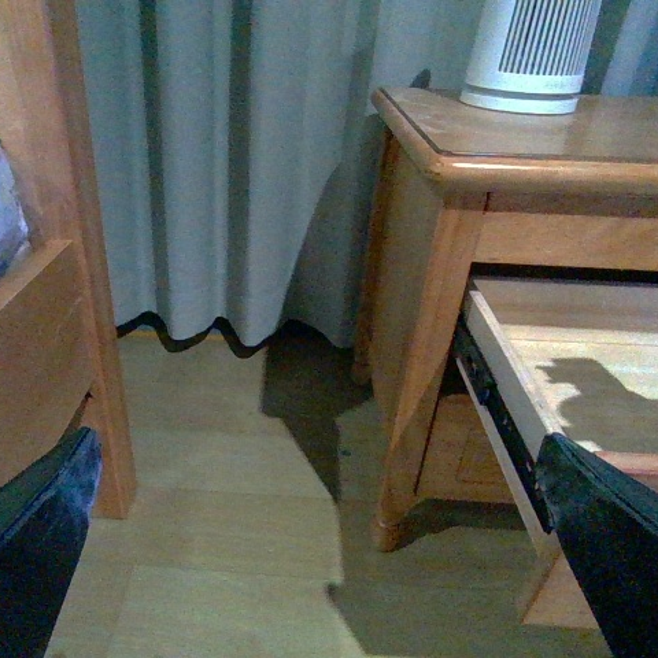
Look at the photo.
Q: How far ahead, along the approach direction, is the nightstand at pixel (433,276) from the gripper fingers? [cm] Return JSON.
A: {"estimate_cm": 35.8}
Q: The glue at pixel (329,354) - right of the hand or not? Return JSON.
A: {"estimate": null}
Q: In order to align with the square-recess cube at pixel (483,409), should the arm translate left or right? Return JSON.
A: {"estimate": null}
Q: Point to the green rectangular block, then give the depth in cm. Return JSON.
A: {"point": null, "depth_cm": null}
